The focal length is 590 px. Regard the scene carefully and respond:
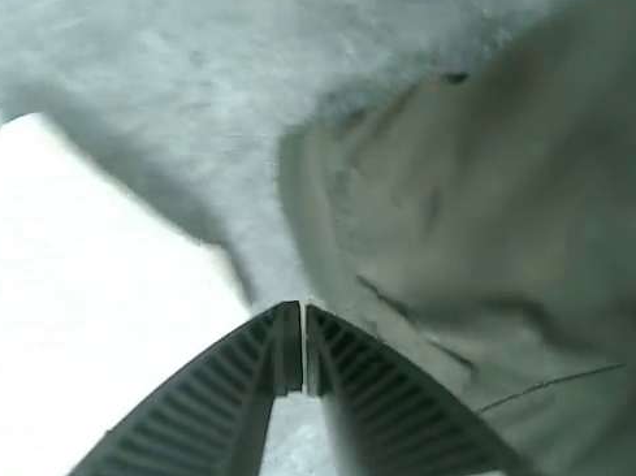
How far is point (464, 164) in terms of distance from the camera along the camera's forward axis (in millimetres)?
222

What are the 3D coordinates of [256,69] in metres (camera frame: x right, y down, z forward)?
(-0.023, -0.064, 0.222)

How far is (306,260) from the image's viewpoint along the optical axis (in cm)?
23.9

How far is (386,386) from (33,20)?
0.664 ft

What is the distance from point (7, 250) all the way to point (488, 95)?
7.15 inches

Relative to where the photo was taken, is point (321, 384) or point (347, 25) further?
point (347, 25)

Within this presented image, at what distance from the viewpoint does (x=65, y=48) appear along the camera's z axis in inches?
8.90

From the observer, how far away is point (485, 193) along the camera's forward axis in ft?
0.735

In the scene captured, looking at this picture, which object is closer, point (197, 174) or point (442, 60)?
point (442, 60)

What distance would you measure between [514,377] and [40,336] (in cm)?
18.5

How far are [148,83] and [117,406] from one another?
122mm

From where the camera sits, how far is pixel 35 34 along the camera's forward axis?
0.226m

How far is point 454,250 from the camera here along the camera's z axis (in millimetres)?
232

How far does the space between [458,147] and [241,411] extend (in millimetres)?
153

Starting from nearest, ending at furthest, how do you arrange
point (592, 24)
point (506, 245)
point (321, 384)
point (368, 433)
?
point (368, 433) → point (321, 384) → point (592, 24) → point (506, 245)

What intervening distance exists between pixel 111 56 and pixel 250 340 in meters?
0.154

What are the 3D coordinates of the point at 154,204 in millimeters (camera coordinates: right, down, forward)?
(-66, -13, 239)

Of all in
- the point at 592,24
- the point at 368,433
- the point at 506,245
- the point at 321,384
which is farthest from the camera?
the point at 506,245

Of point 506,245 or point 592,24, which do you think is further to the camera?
point 506,245

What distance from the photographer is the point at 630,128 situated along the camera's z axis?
0.211 m

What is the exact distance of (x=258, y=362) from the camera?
0.112m

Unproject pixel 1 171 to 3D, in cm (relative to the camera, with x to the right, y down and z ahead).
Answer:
(-10.8, -2.3, 20.4)

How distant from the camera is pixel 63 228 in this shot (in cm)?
21.0
